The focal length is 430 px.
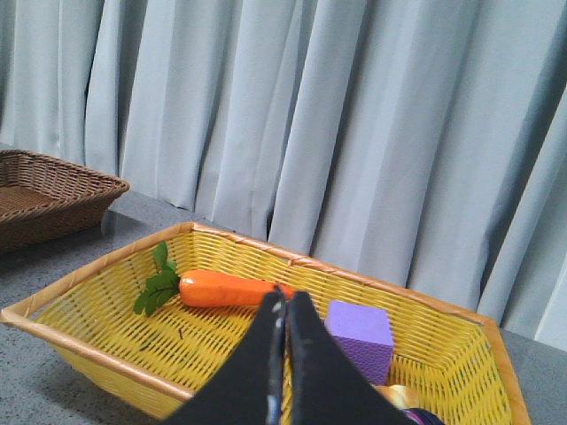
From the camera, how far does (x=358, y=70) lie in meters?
0.668

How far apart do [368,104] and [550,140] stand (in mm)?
249

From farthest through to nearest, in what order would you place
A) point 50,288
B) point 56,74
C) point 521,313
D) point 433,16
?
1. point 56,74
2. point 521,313
3. point 433,16
4. point 50,288

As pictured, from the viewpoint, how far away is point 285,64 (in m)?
0.674

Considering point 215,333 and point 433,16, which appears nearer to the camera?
point 215,333

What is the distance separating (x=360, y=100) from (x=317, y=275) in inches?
11.76

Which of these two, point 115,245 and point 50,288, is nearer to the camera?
point 50,288

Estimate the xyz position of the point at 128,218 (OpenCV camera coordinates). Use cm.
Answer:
(-26.1, 2.5, 71.6)

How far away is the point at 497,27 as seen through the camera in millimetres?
580

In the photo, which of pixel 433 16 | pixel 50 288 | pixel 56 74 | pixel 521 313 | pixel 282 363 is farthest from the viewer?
pixel 56 74

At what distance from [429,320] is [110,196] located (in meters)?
0.450

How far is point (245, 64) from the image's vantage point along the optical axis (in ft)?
2.231

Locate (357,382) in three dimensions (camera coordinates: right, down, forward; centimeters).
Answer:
(1.2, 2.9, 7.2)

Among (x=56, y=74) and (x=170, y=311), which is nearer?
(x=170, y=311)

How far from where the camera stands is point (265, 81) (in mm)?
682

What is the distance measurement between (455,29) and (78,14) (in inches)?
26.01

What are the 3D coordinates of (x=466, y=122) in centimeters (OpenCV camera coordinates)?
(25.3, -11.4, 61.6)

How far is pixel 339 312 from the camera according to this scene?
17.04 inches

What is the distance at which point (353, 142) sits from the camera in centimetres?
68.5

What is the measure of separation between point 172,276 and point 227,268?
93mm

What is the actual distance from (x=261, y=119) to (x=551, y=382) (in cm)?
53.0

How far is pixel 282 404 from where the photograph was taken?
8.2cm

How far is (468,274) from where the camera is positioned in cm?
64.1
